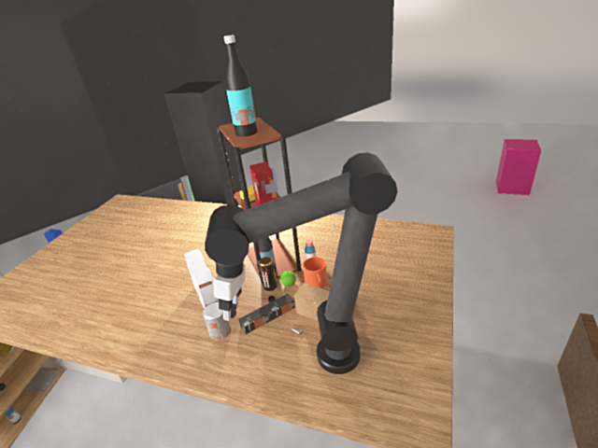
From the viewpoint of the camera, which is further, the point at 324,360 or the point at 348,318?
the point at 324,360

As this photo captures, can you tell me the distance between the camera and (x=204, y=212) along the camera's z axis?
2.03 metres

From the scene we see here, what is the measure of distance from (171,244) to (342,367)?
3.452ft

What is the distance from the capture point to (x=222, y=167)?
2502 mm

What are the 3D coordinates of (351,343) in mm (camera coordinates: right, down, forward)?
(149, 337, 1087)

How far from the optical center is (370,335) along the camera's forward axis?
125.4cm

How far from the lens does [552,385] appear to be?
198.5 cm

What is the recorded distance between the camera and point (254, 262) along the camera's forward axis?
1620 mm

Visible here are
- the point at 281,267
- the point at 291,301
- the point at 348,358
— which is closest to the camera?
the point at 348,358

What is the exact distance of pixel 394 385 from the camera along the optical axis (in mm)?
1097

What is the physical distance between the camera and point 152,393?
2.17 meters

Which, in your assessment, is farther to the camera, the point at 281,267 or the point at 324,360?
the point at 281,267

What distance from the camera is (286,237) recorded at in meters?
1.76

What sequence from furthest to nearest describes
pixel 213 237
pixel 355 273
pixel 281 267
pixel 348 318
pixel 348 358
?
pixel 281 267, pixel 348 358, pixel 348 318, pixel 355 273, pixel 213 237

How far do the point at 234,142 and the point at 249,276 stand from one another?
1.876ft

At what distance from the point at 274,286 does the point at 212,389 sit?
1.450 ft

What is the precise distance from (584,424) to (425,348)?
1096 mm

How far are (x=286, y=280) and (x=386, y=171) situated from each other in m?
0.75

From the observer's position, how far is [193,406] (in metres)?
2.08

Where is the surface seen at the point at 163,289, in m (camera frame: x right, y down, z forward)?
(-0.542, 0.265, 1.544)

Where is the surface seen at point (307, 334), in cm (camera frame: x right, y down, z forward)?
(3.0, 37.0, 128.3)

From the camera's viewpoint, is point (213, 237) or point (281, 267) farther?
point (281, 267)

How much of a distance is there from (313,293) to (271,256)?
0.27m
